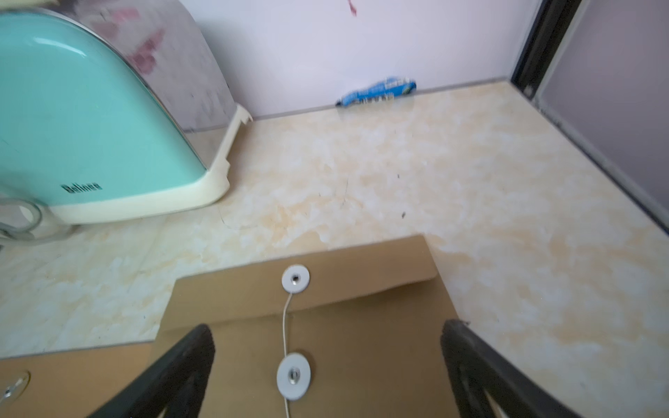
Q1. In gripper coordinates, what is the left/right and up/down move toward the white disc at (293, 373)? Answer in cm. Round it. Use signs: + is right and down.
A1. [-2, 8]

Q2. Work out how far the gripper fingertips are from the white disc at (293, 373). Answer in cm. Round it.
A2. 9

